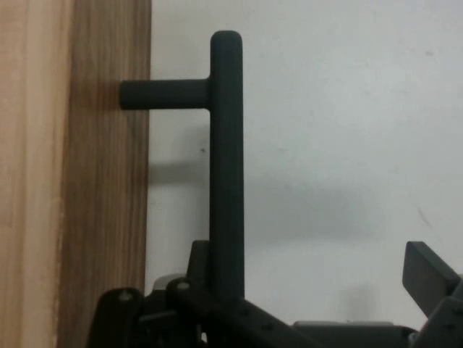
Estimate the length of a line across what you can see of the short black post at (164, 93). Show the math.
Physical size ≈ 1.1 cm
Opposite edges: (164, 79), (164, 108)
Apparent size = 108 - 79 = 29 px
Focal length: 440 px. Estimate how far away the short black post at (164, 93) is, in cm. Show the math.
Distance from the camera = focal length × physical size / apparent size = 440 × 1.1 / 29 = 16.7 cm
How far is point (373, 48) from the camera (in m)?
0.268
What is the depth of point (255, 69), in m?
0.271
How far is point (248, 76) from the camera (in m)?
0.270
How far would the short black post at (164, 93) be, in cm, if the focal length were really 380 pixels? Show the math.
Distance from the camera = focal length × physical size / apparent size = 380 × 1.1 / 29 = 14.4 cm
